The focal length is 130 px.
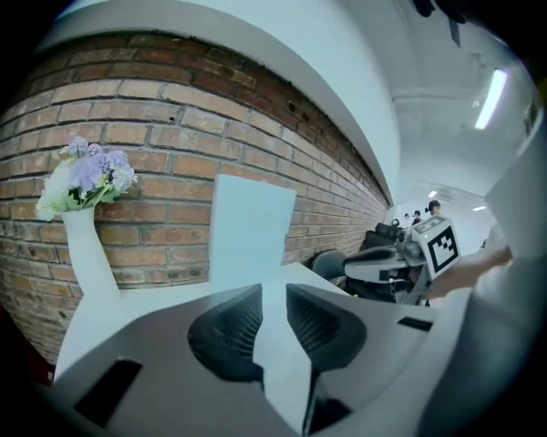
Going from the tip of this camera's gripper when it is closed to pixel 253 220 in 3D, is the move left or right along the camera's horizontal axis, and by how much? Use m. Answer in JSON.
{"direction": "left", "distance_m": 0.064}

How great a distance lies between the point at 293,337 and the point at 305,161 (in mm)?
591

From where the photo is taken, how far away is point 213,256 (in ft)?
0.996

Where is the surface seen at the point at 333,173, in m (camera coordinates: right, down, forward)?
(0.326, -0.253, 0.654)

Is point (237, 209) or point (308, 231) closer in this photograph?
point (237, 209)

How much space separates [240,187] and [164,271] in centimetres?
32.0

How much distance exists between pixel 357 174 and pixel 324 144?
0.507m

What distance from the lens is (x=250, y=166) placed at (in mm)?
371

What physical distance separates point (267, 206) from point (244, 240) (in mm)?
112

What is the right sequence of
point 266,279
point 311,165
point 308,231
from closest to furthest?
point 266,279 < point 311,165 < point 308,231

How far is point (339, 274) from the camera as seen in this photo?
31.16 inches

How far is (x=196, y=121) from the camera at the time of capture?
24.8cm

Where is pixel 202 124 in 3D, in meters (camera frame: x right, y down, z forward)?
(-0.181, -0.243, 0.260)

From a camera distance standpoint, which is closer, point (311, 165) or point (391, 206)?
point (311, 165)

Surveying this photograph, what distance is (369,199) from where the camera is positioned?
1.219 meters

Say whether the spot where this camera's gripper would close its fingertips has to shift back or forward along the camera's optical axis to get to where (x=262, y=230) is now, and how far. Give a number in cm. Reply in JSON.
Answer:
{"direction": "forward", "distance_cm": 26.1}

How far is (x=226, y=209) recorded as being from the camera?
29.4 cm

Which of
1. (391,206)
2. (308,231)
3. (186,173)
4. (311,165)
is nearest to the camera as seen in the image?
(186,173)

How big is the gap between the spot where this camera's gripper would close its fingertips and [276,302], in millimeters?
316

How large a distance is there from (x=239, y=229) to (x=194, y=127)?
287mm

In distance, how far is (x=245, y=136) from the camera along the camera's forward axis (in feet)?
1.098

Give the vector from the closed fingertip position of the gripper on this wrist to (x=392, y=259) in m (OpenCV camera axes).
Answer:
(0.196, 0.015, 0.062)

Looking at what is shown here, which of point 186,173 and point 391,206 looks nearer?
point 186,173

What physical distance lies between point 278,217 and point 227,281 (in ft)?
0.803

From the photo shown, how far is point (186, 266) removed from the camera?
32.3 cm

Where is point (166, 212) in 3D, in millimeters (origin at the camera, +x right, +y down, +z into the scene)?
(-266, -18, 265)

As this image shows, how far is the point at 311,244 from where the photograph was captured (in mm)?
678
